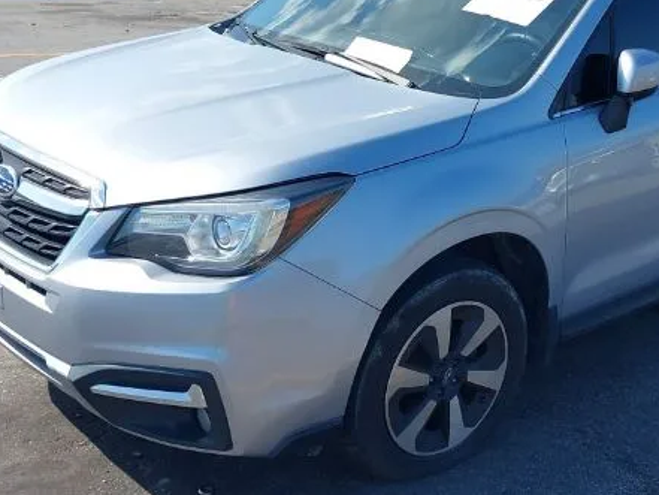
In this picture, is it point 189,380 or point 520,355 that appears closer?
point 189,380

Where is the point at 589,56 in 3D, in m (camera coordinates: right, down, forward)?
(0.96, -0.71, 3.91)

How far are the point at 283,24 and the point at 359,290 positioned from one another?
1.79m

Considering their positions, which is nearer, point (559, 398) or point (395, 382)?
point (395, 382)

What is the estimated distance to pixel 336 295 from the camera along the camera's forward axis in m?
3.17

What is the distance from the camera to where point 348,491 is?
12.0 ft

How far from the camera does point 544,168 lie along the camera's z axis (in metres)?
3.68

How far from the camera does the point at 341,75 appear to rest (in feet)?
12.9

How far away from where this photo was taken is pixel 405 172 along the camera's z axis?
3.31 meters

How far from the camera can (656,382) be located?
4.54m

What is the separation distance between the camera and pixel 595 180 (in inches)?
153

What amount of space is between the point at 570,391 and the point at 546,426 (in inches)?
14.0

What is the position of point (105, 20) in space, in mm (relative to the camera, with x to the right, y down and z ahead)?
(-2651, -2707, 13141)

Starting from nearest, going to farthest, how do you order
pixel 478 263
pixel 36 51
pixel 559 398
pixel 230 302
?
1. pixel 230 302
2. pixel 478 263
3. pixel 559 398
4. pixel 36 51

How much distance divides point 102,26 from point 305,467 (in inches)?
385

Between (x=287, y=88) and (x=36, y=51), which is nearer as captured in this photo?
(x=287, y=88)

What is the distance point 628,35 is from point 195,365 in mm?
2154

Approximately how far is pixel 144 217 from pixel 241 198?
0.29 metres

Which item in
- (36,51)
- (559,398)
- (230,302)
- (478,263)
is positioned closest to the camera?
(230,302)

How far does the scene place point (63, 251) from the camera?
3264 millimetres

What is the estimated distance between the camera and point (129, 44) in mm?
4690

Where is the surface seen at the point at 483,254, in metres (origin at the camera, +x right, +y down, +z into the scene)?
(0.54, 0.03, 3.77)

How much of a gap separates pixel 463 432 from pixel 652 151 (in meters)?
1.32
